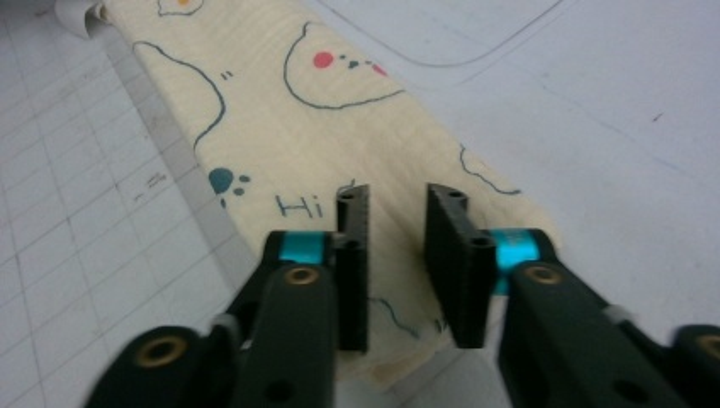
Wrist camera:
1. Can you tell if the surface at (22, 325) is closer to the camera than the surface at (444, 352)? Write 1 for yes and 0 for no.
0
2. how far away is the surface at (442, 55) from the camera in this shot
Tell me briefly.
I'd say 0.152 meters.
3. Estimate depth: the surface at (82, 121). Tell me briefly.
It's 0.181 meters away.
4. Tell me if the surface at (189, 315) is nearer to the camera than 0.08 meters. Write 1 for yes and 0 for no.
0
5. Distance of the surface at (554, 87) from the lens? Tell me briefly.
Maybe 0.134 meters.
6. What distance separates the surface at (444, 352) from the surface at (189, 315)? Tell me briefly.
My estimate is 0.083 meters.
